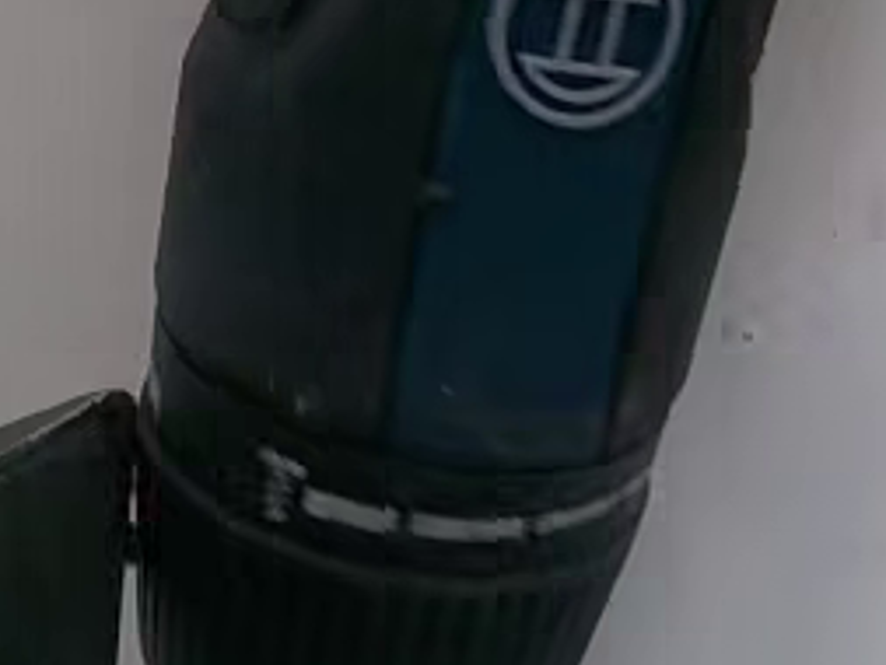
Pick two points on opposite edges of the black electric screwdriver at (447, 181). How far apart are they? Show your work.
Actual size ~ 3.5 cm
Edge pixels: (181, 111), (716, 253)
Size in pixels = sqrt((716 - 181)**2 + (253 - 111)**2) = 554 px
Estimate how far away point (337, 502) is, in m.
0.089
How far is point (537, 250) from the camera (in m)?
0.082
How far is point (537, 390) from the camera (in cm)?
8.6
